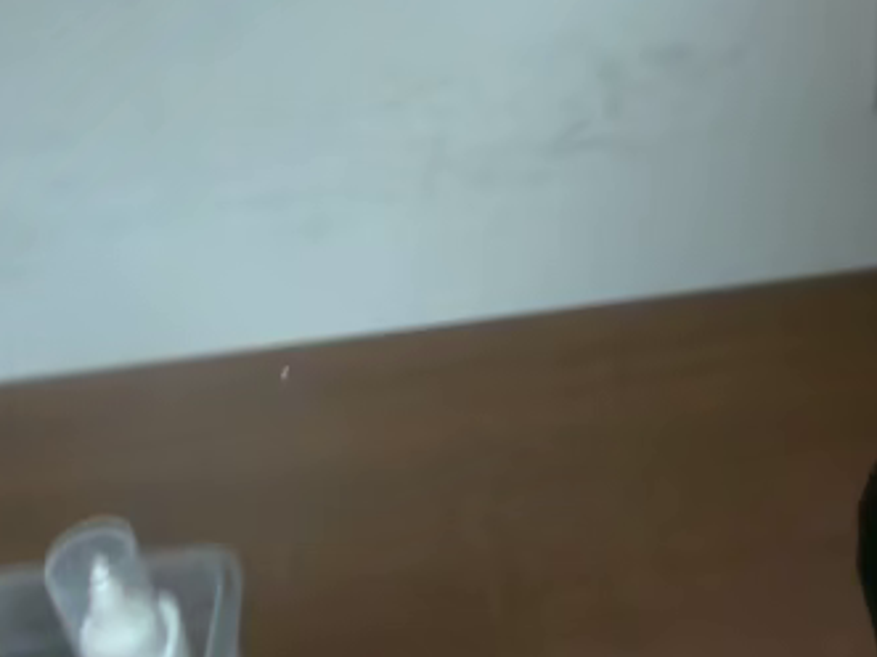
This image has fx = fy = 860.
Q: Does aligning the hand with the white bottle near (115,642) involve moving right? True or false?
A: False.
Q: Going 2 inches along the direction the fingers point: short of the white bottle near (115,642) still? True or false?
A: True.
Q: camera image wise should i go up or down to be aiming at the white bottle near (115,642)
A: Down.
